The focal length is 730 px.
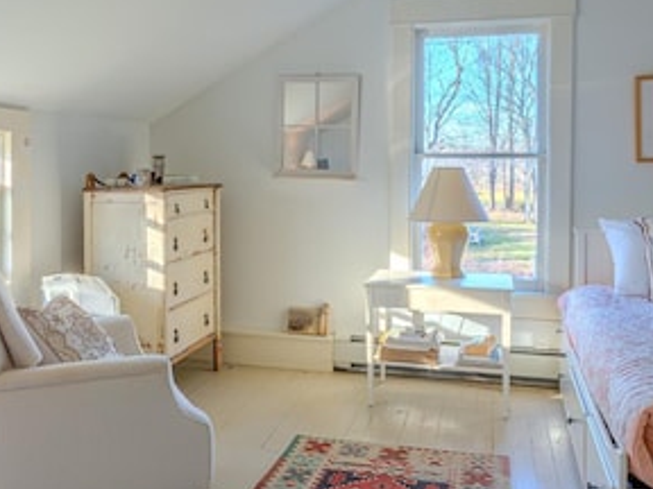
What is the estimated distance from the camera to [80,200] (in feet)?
13.1

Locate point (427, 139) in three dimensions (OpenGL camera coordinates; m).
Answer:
(0.59, 0.65, -4.55)

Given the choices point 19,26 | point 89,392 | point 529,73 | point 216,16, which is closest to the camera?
point 89,392

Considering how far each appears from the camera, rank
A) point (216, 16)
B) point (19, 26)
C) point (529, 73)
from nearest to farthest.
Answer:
point (19, 26), point (216, 16), point (529, 73)

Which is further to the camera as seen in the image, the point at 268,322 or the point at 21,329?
the point at 268,322

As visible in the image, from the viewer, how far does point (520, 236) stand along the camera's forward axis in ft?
14.7

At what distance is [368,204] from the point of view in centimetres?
456

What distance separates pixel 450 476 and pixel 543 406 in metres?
1.18

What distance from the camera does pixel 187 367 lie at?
15.1 ft

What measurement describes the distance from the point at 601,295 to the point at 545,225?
0.68 meters

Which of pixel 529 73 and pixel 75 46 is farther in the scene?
pixel 529 73

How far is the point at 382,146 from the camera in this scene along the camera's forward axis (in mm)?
4516

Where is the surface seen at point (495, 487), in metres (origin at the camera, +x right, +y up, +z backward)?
(0.64, -0.94, -3.04)

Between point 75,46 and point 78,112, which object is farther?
point 78,112

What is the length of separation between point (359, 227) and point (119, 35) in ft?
6.55

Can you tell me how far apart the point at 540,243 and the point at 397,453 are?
1.72m

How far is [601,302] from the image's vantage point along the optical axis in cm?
368

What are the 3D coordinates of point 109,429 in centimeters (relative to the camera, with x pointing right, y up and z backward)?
(-67, -57, -221)

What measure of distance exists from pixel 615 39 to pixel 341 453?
272cm

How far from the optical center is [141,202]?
3769 mm

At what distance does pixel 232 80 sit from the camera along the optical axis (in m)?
4.64

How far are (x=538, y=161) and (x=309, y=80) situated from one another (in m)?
1.43

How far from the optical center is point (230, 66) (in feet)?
14.8
